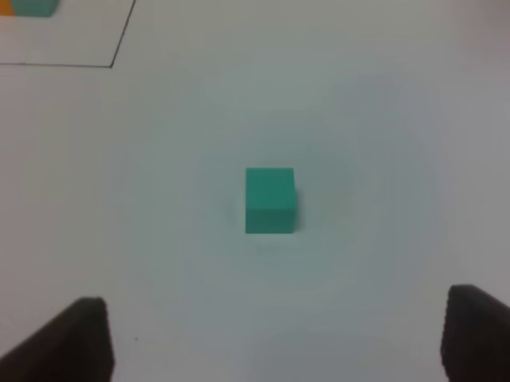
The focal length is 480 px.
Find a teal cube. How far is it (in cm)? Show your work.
Position in the image: (272, 196)
Edges: (271, 168), (271, 233)
Apparent size = 233 - 168 = 65 px
Physical size ≈ 5.4 cm
Depth = focal length * physical size / apparent size = 480 * 5.4 / 65 = 39.9 cm
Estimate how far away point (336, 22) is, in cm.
59.5
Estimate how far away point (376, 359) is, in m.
0.348
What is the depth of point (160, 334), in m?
0.352
